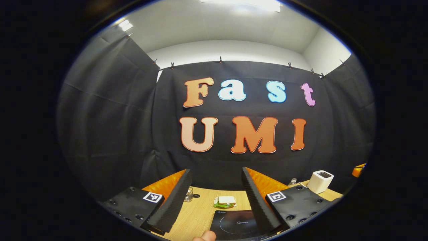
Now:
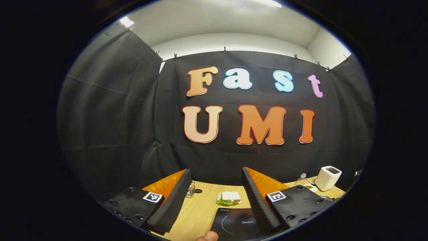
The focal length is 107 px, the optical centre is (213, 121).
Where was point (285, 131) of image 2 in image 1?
[277, 140]
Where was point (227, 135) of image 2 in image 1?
[222, 144]
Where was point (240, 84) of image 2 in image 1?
[235, 95]
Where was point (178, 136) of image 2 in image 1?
[176, 144]
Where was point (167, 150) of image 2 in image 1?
[165, 158]
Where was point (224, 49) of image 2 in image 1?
[220, 58]
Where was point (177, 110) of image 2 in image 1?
[174, 120]
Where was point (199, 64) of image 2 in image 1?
[195, 75]
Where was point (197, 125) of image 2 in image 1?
[193, 135]
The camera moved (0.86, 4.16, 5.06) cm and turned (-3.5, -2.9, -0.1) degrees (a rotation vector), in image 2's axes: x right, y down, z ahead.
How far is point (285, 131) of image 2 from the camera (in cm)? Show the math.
Same point in image 1: (277, 140)
Lens distortion: too large to triangulate
Depth ≈ 67.2 cm
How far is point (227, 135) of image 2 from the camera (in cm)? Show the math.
Same point in image 1: (222, 144)
Lens distortion: small
Without the rotation = (222, 144) rotated by (3.5, 2.9, 0.1) degrees = (227, 137)
Disparity in y = 137 - 135 = 2 px, too small to triangulate
Depth ≈ 77.5 cm
